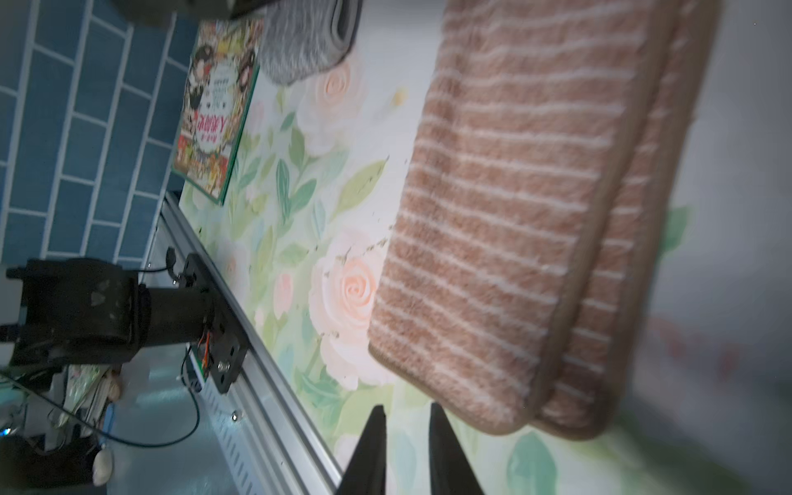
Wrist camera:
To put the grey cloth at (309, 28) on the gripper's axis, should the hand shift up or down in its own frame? up
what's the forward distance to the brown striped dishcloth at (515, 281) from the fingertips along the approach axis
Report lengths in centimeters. 6.1cm
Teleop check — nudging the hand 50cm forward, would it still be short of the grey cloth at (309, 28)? no
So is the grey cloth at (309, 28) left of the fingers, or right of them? left
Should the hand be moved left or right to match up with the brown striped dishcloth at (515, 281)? right
